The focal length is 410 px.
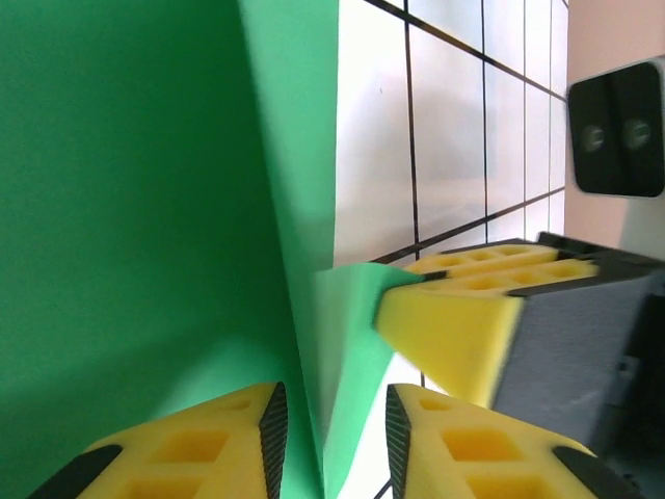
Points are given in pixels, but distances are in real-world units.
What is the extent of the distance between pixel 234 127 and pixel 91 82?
3.5cm

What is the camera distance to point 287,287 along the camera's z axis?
0.412 feet

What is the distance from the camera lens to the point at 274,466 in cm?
8.2

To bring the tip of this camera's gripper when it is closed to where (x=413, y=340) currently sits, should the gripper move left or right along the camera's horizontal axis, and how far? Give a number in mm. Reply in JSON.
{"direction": "right", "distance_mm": 22}

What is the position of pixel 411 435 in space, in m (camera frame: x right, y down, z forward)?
(0.013, 0.030, 0.068)

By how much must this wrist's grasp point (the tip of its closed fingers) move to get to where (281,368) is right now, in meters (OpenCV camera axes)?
(-0.016, 0.001, 0.031)

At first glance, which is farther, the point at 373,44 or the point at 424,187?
the point at 424,187

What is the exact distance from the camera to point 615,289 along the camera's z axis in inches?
4.11

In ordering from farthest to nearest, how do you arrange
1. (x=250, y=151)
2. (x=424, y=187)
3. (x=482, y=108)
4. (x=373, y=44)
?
(x=482, y=108) → (x=424, y=187) → (x=373, y=44) → (x=250, y=151)

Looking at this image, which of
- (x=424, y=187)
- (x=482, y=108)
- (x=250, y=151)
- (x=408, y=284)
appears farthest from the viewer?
(x=482, y=108)

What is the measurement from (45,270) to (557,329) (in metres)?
0.116

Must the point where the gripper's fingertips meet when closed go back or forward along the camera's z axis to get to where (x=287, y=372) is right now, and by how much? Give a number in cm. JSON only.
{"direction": "forward", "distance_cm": 3.4}

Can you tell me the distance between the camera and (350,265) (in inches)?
5.23

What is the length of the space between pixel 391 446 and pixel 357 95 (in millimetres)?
116

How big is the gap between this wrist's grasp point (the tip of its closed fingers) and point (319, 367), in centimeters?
4.3

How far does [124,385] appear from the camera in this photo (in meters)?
0.088

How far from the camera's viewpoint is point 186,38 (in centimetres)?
9.5

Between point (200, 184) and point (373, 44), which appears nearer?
point (200, 184)

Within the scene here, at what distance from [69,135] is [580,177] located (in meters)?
0.163

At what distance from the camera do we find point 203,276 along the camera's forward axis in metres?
0.102

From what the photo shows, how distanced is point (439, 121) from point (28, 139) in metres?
0.177

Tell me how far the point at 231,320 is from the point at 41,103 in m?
0.063

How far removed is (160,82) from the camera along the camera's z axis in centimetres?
9.0

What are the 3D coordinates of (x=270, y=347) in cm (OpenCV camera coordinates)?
(-1.8, 2.8, 12.1)

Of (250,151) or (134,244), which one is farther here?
(250,151)

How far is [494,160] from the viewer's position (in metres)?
0.276

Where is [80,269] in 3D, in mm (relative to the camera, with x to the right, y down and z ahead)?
(-49, 3, 80)
